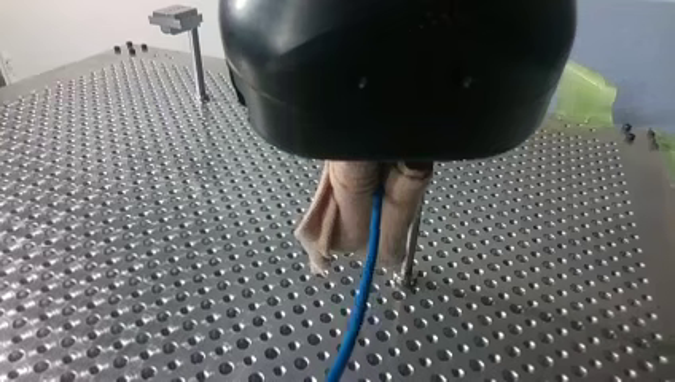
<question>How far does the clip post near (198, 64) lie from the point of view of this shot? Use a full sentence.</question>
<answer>The depth at the clip post near (198, 64) is 61.8 centimetres.</answer>
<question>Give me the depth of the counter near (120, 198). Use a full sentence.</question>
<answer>The z-distance from the camera to the counter near (120, 198) is 44.1 centimetres.</answer>
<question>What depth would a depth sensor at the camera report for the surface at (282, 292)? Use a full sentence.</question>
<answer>From the viewpoint of this photo, the surface at (282, 292) is 35.2 centimetres away.</answer>
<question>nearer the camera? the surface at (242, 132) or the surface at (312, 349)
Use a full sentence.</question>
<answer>In this photo, of the surface at (242, 132) and the surface at (312, 349), the one closer to the camera is the surface at (312, 349).</answer>
